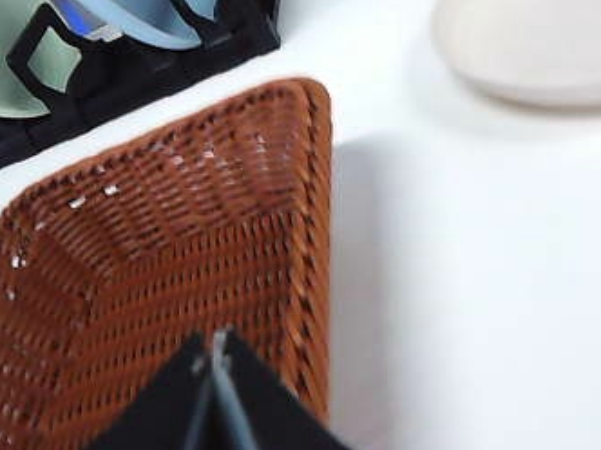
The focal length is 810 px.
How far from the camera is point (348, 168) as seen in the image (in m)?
0.442

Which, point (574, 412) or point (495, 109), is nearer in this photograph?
point (574, 412)

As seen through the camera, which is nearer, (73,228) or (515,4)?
(73,228)

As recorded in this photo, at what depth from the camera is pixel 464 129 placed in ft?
1.389

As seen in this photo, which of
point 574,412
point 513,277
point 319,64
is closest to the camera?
point 574,412

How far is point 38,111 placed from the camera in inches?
25.48

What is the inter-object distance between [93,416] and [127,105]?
0.338m

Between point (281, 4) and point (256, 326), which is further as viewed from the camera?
point (281, 4)

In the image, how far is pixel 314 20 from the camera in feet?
2.009

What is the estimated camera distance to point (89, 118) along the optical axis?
0.648m

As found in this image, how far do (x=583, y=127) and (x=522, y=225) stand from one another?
0.207ft

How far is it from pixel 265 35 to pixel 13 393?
0.336 m

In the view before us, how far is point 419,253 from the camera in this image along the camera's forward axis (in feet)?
1.210

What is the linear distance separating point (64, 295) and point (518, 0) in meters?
0.303

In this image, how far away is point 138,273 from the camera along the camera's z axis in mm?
430

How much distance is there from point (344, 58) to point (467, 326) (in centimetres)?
26.6

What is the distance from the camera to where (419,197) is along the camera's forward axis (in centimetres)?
39.9

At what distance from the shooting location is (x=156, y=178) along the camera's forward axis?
0.422m

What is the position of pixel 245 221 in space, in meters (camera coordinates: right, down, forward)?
(-0.028, -0.002, 0.421)

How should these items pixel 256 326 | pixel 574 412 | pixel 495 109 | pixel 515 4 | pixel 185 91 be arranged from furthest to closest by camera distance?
pixel 185 91 > pixel 515 4 > pixel 495 109 > pixel 256 326 > pixel 574 412

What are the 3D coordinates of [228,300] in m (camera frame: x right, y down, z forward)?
(-0.033, 0.035, 0.379)

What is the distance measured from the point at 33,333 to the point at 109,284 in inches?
2.12

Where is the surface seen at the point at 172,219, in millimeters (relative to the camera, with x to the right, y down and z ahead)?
(-68, -3, 431)
